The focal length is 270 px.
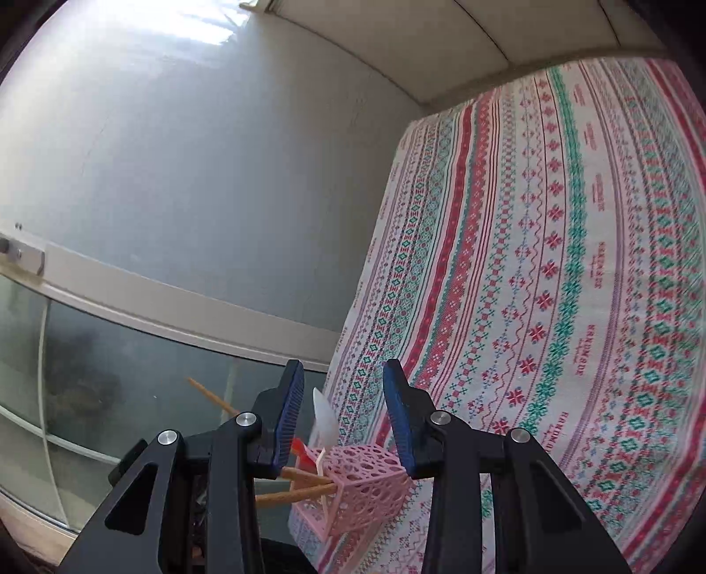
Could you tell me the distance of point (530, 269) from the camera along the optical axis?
20.6cm

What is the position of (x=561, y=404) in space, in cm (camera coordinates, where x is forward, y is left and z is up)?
(15.0, -17.1, -8.3)

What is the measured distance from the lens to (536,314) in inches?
7.60

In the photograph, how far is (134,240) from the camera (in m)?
0.396

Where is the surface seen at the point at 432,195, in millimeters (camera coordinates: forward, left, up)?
(331, -118, 138)

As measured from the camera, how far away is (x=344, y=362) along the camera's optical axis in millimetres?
381

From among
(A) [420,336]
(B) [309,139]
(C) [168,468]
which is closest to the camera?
(C) [168,468]

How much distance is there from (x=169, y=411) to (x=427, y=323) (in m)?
0.429

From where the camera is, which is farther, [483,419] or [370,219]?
[370,219]

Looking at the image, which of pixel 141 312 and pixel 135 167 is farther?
pixel 135 167

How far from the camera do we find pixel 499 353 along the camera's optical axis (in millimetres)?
214

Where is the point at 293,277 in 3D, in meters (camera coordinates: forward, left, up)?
(0.601, 0.116, 0.048)

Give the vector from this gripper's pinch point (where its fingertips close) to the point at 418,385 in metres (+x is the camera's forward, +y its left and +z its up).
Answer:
(0.139, -0.077, -0.055)

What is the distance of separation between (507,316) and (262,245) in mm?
488

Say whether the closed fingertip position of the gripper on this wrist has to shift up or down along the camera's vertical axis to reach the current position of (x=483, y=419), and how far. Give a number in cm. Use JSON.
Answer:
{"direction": "down", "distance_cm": 7.1}

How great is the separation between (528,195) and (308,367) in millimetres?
444

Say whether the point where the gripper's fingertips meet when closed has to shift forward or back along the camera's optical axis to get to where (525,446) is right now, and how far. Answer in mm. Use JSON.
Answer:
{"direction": "back", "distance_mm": 75}

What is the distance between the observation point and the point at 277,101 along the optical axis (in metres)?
0.528

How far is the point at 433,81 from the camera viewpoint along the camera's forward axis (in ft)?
2.166

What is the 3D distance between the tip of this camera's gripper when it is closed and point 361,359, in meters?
0.233

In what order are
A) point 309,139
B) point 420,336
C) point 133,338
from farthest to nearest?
point 309,139
point 133,338
point 420,336

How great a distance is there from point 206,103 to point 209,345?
0.531 m

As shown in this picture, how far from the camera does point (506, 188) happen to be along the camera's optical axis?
0.240 m

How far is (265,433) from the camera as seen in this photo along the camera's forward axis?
0.221 ft

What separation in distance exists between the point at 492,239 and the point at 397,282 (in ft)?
0.455

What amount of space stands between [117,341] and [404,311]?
434mm

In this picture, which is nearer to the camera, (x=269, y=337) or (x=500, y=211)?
(x=500, y=211)
